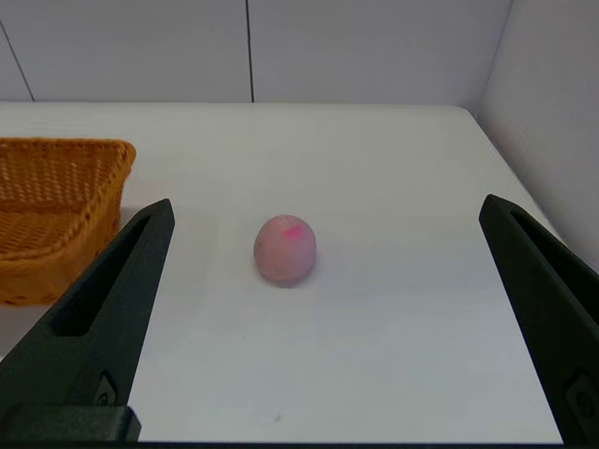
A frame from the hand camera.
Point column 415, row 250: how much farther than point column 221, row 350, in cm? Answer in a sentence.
The gap is 9.1cm.
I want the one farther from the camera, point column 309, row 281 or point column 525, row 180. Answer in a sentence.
Point column 525, row 180 is farther.
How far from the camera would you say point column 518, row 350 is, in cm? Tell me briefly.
31.2cm from the camera.
